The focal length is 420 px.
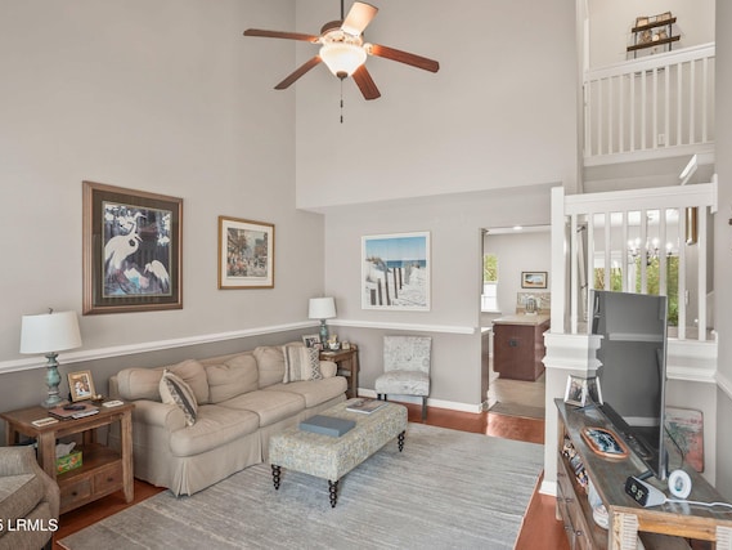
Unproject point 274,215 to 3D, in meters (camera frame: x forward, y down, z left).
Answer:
(5.12, -0.72, 1.12)

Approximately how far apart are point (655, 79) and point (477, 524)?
14.4 feet

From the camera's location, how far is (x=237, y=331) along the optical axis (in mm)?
4593

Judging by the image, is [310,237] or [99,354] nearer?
[99,354]

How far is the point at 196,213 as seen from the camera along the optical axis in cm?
416

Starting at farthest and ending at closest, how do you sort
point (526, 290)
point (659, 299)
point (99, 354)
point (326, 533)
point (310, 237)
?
point (526, 290) > point (310, 237) > point (99, 354) > point (326, 533) > point (659, 299)

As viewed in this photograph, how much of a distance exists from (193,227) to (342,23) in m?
2.38

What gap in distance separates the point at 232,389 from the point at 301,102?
11.9ft

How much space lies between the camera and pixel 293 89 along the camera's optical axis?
17.7 feet

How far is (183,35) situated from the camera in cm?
404

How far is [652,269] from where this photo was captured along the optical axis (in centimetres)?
644

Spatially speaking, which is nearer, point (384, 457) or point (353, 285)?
point (384, 457)

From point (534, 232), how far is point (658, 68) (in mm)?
4510

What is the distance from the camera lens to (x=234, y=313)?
4.59 metres

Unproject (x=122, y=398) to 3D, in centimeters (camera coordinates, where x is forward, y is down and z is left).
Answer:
(332, 98, 193)

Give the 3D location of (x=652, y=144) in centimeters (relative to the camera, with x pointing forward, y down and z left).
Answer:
(419, -131, -289)

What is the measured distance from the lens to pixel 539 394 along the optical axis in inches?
228

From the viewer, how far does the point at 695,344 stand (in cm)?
243

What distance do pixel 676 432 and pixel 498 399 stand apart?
316 centimetres

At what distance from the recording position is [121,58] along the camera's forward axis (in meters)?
3.54

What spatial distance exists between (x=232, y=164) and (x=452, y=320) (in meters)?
3.12

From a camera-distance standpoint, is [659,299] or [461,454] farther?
[461,454]

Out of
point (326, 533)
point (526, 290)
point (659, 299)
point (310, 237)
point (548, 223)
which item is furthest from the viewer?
point (526, 290)
